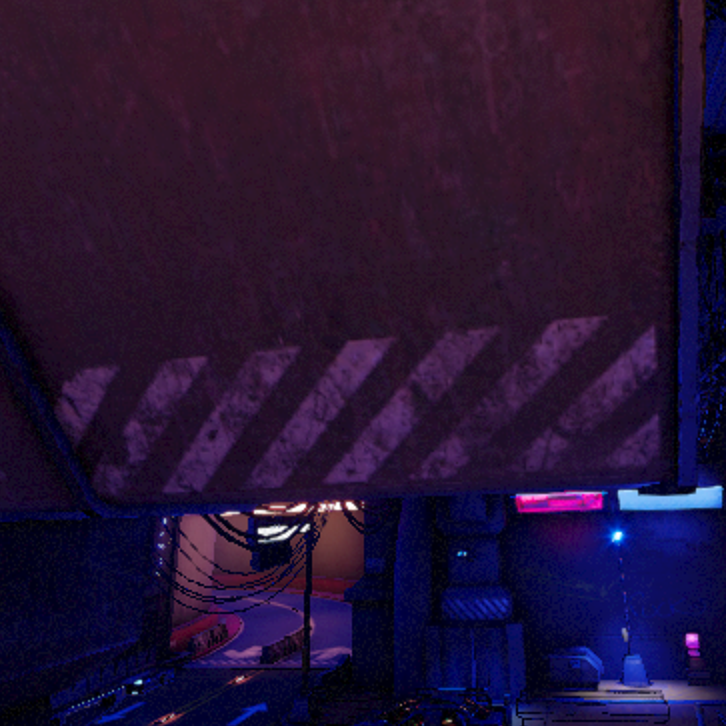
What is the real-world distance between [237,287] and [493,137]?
3.88 ft

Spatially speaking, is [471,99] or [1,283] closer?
[471,99]

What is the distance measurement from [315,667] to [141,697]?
820cm

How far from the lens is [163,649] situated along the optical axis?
3928 centimetres

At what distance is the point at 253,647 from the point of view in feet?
138

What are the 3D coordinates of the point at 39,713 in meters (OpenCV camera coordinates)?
(-2.61, 2.83, 6.01)

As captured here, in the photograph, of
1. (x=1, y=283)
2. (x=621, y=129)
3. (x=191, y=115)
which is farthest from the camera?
(x=1, y=283)

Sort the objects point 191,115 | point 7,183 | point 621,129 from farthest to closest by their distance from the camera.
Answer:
point 7,183
point 191,115
point 621,129

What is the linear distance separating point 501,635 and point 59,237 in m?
27.7

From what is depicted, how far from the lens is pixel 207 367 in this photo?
289 cm

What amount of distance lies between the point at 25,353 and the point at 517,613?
1187 inches

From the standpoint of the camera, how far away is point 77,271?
9.03ft

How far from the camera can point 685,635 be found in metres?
27.7

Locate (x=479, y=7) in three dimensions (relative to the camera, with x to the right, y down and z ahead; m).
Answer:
(0.36, -1.12, 1.86)

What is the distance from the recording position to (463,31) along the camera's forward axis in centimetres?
191

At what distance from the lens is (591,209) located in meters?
2.13

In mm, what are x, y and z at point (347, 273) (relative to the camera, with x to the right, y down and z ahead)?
(-51, -360, 2486)

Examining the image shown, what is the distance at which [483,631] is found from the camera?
2704cm

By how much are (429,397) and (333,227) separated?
83 centimetres

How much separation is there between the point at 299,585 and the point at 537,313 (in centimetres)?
7268

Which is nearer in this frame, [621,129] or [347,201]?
[621,129]

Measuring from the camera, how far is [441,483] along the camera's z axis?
2977 mm
